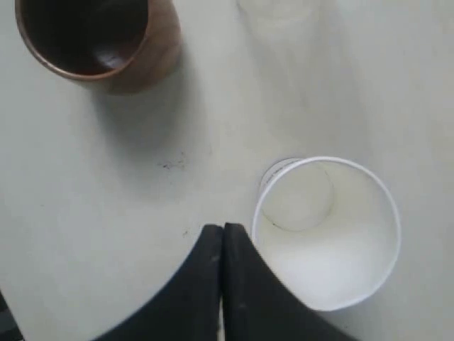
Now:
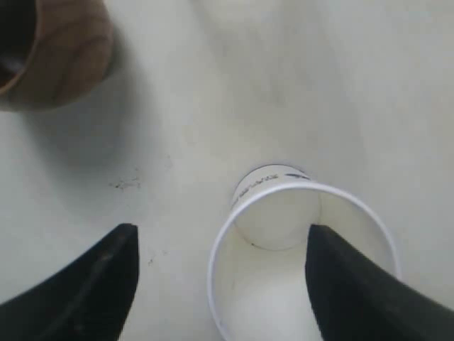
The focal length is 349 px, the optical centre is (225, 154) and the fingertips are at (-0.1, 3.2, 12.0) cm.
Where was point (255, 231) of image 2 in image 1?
[278, 212]
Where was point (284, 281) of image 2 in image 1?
[303, 254]
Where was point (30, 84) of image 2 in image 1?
[132, 70]
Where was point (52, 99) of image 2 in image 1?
[139, 84]
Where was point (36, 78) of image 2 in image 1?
[137, 66]
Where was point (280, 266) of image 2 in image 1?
[299, 242]
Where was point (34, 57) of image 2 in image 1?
[141, 49]
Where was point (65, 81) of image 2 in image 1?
[150, 73]
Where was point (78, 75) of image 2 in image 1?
[159, 68]
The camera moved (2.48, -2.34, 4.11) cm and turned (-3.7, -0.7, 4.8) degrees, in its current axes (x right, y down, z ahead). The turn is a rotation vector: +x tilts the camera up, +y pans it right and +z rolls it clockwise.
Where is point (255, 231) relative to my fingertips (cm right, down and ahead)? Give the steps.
Same point in image 1: (278, 212)
Lens distortion: small
Corrected for the turn = (278, 212) rotated by (3.7, 0.7, -4.8) degrees = (286, 184)
Shift in y = 184 − 231 = -47 px
Pixels from centre = 184 − 154 = 30 px
Depth = (focal length × move down − pixels from centre × move ahead) / shift = (349 × (-2.34) − 30 × 4.11) / (-47) = (-816.66 − 123.3) / (-47) = -939.96 / (-47) = 20.0 cm
Right of the camera = (x − centre x) × depth / focal length = (255 − 225) × 20.0 / 349 = 1.7 cm
Down from the camera = (y − centre y) × depth / focal length = (231 − 154) × 20.0 / 349 = 4.4 cm
From the fingertips = (right, down, depth) − fingertips = (1.7, 4.4, 20.0) − (-0.1, 3.2, 12.0) = (1.8, 1.2, 8.0) cm
Would closing now pinch that exact spot? no
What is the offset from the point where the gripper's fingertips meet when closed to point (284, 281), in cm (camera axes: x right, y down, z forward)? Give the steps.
Same point in image 1: (303, 254)
Lens distortion: small
Corrected for the turn = (303, 254) rotated by (3.7, 0.7, -4.8) degrees = (313, 223)
Shift in y = 223 − 281 = -58 px
Pixels from centre = 223 − 154 = 69 px
Depth = (focal length × move down − pixels from centre × move ahead) / shift = (349 × (-2.34) − 69 × 4.11) / (-58) = (-816.66 − 283.59) / (-58) = -1100.25 / (-58) = 19.0 cm
Right of the camera = (x − centre x) × depth / focal length = (284 − 225) × 19.0 / 349 = 3.2 cm
Down from the camera = (y − centre y) × depth / focal length = (281 − 154) × 19.0 / 349 = 6.9 cm
From the fingertips = (right, down, depth) − fingertips = (3.2, 6.9, 19.0) − (-0.1, 3.2, 12.0) = (3.3, 3.7, 7.0) cm
Would closing now pinch that exact spot? no
